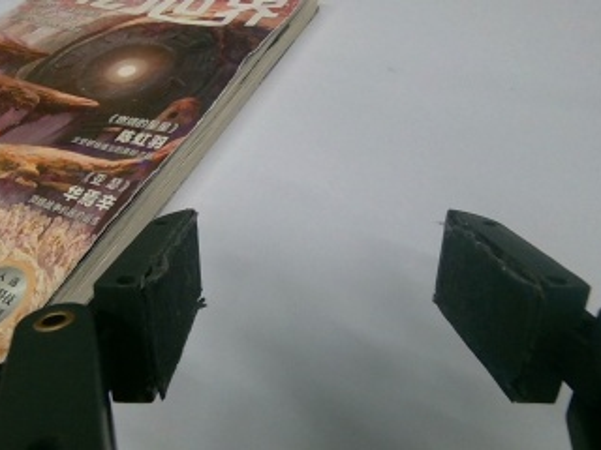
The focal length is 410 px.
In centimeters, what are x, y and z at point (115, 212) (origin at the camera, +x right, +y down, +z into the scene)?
(-6.6, -0.4, 14.2)

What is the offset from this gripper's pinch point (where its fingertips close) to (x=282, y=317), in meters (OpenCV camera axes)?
(-0.011, 0.023, 0.018)

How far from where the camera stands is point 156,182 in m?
0.152

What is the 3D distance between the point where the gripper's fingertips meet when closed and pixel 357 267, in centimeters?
3.3

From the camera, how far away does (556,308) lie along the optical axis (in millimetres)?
68

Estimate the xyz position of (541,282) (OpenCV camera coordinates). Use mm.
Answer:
(40, 10, 69)

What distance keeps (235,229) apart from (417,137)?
0.088 metres

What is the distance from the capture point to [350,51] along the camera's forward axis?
8.57 inches

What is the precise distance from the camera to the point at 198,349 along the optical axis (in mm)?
125

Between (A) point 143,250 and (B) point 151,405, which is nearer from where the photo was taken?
(A) point 143,250

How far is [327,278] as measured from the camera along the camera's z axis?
0.455 ft

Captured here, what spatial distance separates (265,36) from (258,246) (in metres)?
0.114

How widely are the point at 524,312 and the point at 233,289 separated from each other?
0.296ft

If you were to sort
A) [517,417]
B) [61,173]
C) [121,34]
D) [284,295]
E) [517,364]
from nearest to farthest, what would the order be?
[517,364], [517,417], [284,295], [61,173], [121,34]

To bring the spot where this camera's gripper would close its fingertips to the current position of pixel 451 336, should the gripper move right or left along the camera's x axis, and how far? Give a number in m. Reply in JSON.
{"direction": "right", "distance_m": 0.041}

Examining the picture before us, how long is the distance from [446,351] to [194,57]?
6.78 inches

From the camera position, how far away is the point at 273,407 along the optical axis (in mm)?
115

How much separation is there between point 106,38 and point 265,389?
20.7cm

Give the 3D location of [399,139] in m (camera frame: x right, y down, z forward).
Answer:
(0.042, -0.037, 0.177)

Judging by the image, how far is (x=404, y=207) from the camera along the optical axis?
15.6cm

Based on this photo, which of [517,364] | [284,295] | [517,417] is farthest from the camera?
[284,295]

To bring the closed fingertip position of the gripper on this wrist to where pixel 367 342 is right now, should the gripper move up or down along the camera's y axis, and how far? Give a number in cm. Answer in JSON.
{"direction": "down", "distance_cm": 2.9}

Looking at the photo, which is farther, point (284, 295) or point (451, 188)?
point (451, 188)

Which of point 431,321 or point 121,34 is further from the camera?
point 121,34

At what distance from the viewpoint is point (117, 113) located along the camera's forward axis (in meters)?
0.180

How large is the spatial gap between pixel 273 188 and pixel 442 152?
2.83 inches

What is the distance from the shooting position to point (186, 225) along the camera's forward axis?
3.66 inches
